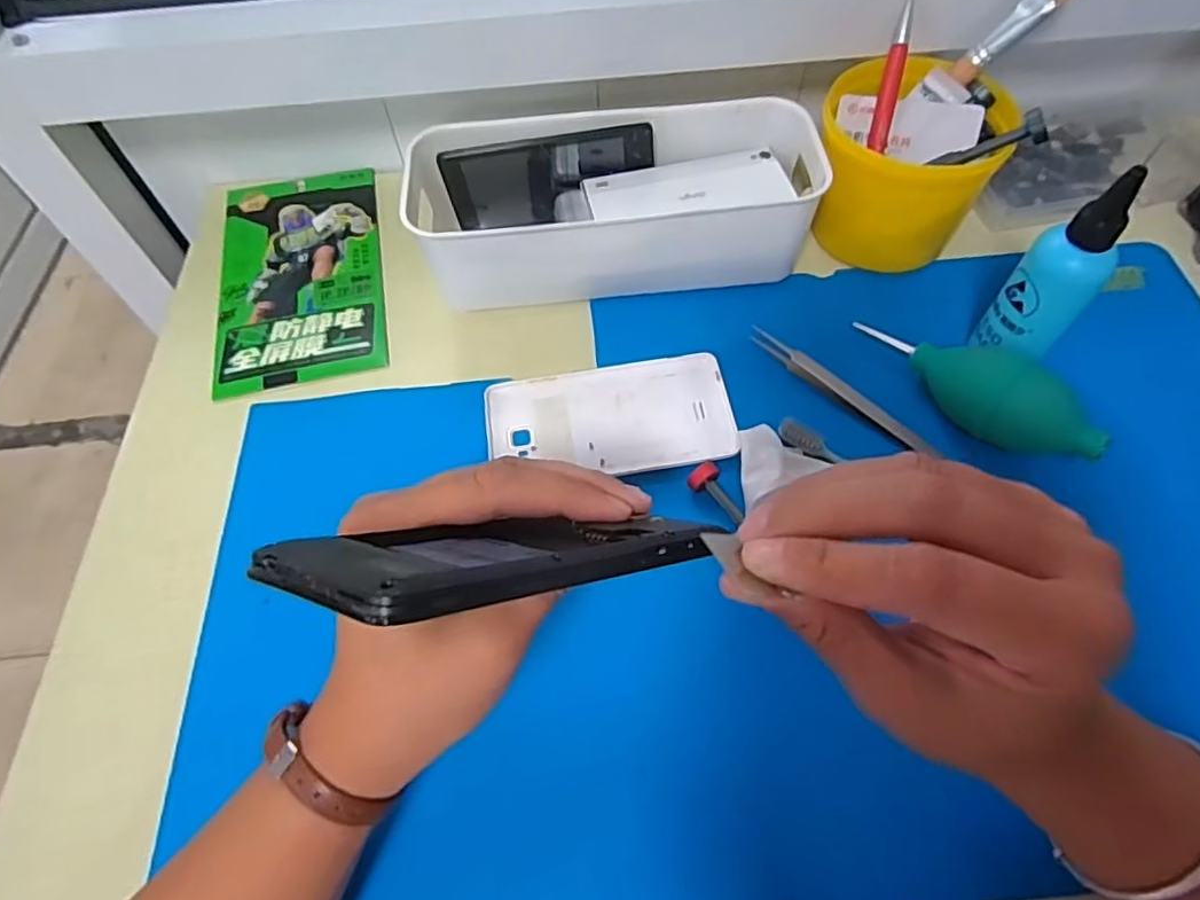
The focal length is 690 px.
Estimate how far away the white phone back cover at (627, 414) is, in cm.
40.5
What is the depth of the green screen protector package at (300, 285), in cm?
47.4
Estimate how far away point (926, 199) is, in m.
0.397
